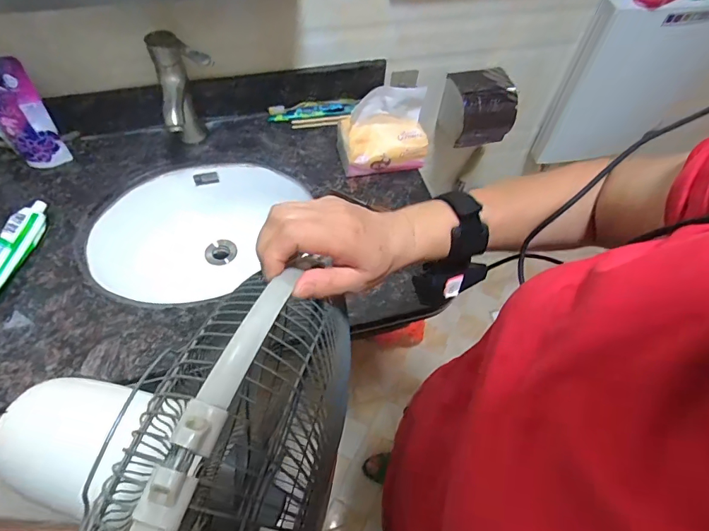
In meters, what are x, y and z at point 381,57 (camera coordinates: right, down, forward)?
(0.057, -0.434, 0.883)

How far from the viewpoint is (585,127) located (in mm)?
1215

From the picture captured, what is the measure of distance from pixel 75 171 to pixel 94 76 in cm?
16.9

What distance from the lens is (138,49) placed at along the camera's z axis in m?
0.705

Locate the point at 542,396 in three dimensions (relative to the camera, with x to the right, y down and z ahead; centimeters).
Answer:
(9.7, 6.7, 21.8)

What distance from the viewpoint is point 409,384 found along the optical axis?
1591mm

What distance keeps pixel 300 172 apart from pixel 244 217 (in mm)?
172

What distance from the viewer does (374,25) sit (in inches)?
31.48

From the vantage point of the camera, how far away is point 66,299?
61.5 cm

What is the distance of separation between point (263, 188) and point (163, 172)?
0.610 ft

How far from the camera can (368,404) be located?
4.829 ft

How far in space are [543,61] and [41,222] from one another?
111.8 cm

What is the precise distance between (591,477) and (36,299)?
2.332 ft

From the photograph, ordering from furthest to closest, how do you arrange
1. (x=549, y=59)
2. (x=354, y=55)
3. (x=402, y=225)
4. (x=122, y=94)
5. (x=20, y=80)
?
1. (x=549, y=59)
2. (x=354, y=55)
3. (x=122, y=94)
4. (x=20, y=80)
5. (x=402, y=225)

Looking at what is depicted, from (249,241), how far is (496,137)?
62.6cm

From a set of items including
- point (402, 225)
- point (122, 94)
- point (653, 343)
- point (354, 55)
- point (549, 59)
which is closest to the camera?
point (653, 343)

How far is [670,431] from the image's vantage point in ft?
0.574

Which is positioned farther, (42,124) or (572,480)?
(42,124)

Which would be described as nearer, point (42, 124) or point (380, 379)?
point (42, 124)

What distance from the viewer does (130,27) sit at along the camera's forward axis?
0.670m

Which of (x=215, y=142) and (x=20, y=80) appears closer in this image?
(x=20, y=80)

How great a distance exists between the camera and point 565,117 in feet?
3.857

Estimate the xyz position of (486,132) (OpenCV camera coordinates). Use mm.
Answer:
(304, -308, 977)
